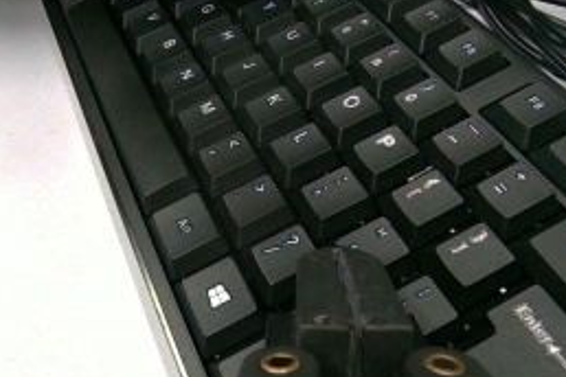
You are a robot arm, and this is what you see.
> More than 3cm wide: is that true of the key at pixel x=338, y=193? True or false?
False.
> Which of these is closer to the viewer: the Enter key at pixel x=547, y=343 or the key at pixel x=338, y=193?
The Enter key.
